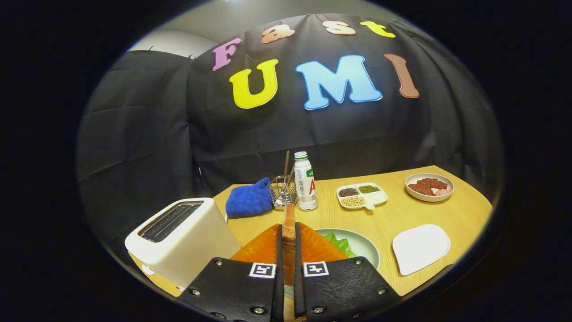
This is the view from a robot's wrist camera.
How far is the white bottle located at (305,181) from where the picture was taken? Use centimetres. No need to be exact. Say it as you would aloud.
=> Forty-three centimetres
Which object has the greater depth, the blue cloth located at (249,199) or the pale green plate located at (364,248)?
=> The blue cloth
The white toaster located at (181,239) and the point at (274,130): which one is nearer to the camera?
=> The white toaster located at (181,239)
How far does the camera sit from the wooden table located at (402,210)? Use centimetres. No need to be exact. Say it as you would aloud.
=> Thirty-one centimetres
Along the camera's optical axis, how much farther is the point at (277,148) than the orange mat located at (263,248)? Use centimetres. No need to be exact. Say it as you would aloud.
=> Sixty-two centimetres
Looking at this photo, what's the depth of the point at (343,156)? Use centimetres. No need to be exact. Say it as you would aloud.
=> Sixty-three centimetres
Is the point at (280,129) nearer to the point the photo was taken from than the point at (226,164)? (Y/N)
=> Y
